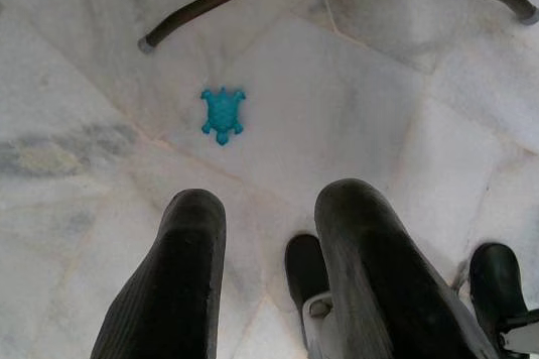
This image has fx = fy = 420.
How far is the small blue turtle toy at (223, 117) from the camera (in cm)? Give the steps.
Physical span: about 9.0 cm
Endpoints: (223, 88), (223, 144)
Span in pixels = 144 - 88 = 56 px
Distance = focal length * physical span / span in pixels = 420 * 9.0 / 56 = 67.5 cm
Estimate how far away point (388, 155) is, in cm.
65.9
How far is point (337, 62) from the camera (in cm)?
67.1
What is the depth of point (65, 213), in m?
0.683
